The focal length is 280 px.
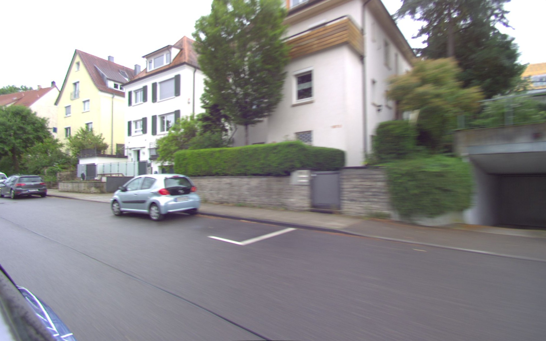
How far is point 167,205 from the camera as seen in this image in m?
8.80

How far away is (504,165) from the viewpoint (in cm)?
1049

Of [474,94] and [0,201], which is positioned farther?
[0,201]

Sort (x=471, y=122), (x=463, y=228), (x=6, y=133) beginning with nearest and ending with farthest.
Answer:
(x=463, y=228)
(x=471, y=122)
(x=6, y=133)

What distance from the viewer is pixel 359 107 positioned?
13339 mm

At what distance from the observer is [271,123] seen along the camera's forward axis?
48.3ft

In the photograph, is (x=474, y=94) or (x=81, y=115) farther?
(x=81, y=115)

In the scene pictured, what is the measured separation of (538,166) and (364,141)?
6.28 m

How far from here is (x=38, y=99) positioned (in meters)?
47.6

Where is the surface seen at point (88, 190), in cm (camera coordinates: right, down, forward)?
(-1287, 145, 2019)

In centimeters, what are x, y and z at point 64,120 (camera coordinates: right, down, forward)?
(-2724, -638, 3791)

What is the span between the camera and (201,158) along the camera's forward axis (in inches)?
511

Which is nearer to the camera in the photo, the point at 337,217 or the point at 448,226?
the point at 448,226

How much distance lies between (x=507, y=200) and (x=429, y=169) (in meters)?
11.2

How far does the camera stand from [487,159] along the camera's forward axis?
983 cm

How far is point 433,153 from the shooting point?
9501mm

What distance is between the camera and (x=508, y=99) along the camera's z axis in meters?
9.47

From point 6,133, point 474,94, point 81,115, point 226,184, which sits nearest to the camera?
point 474,94

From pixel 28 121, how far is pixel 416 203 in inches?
1557

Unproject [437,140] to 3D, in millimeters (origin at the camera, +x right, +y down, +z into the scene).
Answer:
(5460, -923, 9197)

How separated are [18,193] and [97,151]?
894 centimetres

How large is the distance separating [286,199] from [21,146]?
112ft

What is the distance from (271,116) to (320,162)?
5.06 metres
